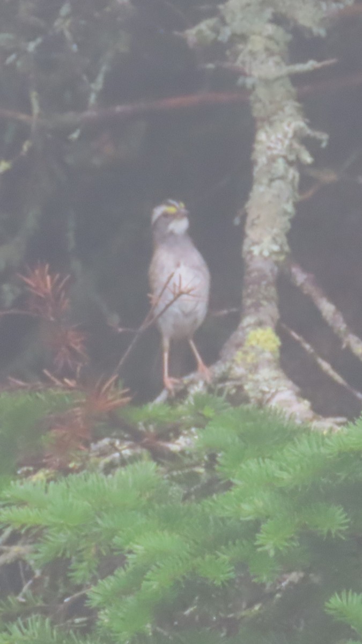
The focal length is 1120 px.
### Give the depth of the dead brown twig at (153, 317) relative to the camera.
Approx. 34.6 inches.

